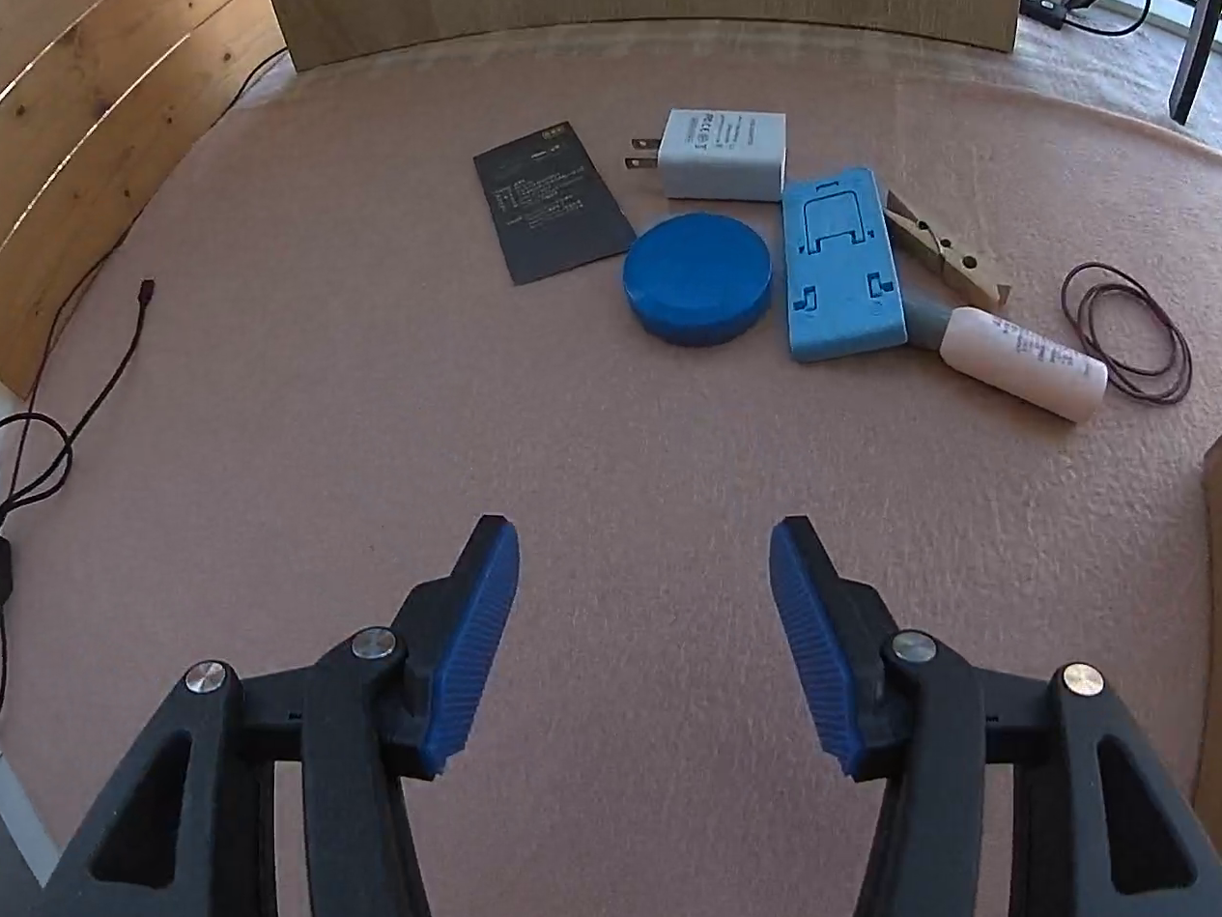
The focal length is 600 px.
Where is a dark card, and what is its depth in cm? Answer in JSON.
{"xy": [550, 205], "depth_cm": 24.0}
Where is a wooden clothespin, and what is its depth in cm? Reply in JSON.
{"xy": [949, 258], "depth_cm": 17.8}
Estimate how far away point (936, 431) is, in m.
0.161
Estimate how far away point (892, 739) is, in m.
0.061
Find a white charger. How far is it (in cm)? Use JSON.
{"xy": [722, 155], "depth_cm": 20.7}
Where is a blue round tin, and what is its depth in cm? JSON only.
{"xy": [699, 277], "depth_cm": 19.2}
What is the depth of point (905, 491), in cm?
15.4
